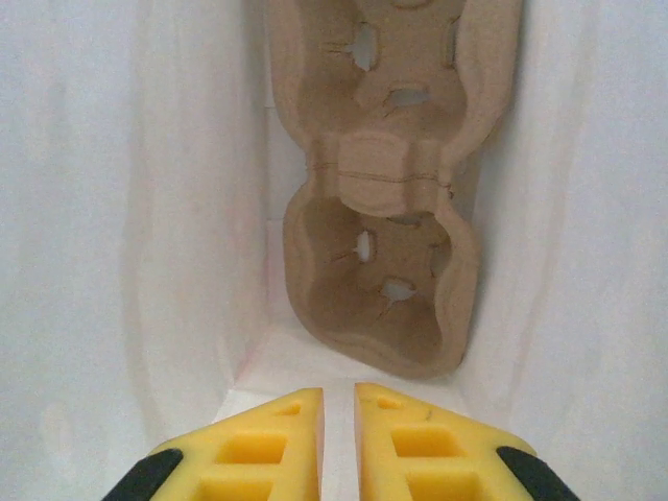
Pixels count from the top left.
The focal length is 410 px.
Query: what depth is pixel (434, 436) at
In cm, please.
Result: 7.1 centimeters.
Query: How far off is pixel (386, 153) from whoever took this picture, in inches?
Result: Depth: 6.9 inches.
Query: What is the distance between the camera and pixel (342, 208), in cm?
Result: 21.4 centimeters or so.
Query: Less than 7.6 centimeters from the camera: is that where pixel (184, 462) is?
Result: Yes
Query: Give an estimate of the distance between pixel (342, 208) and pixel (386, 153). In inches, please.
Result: About 1.9 inches, straight-line.
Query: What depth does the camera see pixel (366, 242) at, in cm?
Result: Approximately 23.2 centimeters.
